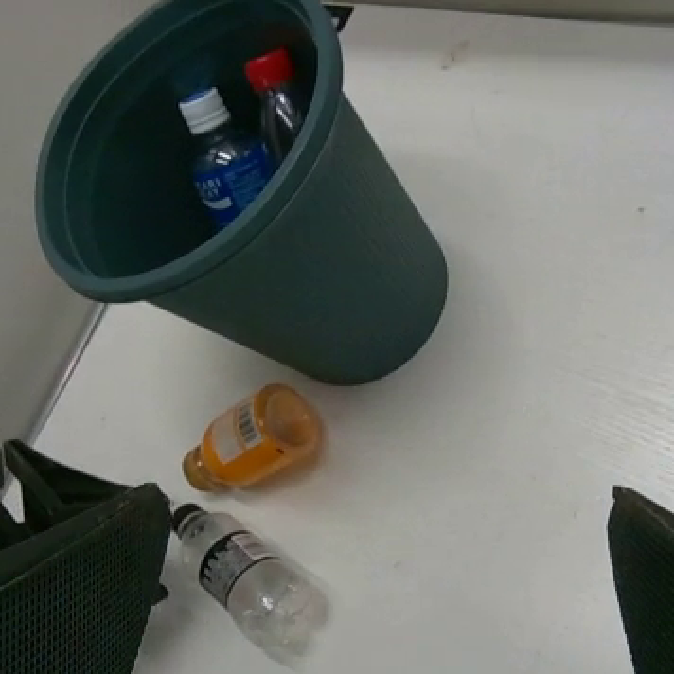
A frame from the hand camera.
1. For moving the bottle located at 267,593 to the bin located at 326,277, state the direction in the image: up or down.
up
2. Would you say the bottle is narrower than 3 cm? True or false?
false
